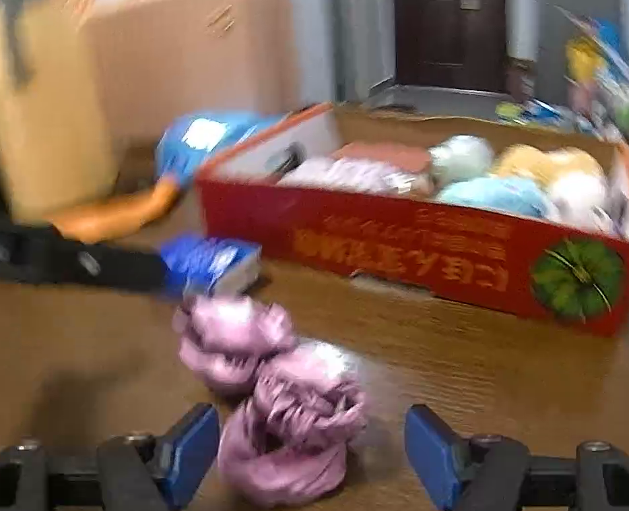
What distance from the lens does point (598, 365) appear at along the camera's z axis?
0.851 feet

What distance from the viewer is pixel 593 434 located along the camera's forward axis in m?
0.217

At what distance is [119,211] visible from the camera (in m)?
0.507

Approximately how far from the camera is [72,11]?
49.2 cm

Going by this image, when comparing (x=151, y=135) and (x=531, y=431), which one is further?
(x=151, y=135)

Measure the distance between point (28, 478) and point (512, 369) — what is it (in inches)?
10.04

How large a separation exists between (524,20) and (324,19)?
6.492ft

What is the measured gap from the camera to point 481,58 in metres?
4.273

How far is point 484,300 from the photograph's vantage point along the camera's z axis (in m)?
0.314

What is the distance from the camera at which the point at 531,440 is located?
21.9 cm

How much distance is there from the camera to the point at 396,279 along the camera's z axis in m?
0.341

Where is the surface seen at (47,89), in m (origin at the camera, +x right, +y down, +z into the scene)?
(-0.289, -0.186, 0.471)

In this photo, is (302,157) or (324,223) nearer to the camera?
(324,223)

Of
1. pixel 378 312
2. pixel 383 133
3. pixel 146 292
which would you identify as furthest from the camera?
pixel 383 133

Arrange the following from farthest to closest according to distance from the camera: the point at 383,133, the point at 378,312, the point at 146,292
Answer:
the point at 383,133 > the point at 378,312 > the point at 146,292

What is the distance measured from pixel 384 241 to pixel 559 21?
2.880 metres

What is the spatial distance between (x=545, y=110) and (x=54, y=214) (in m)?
2.773

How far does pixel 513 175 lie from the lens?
424 millimetres

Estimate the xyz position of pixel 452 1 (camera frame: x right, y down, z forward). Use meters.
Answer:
(1.270, -2.395, 4.136)

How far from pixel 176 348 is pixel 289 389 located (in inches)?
5.56

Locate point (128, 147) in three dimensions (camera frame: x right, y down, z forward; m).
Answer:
(-0.281, -0.167, 0.718)

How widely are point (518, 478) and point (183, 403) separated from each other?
221 millimetres

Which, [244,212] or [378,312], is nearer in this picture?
[378,312]
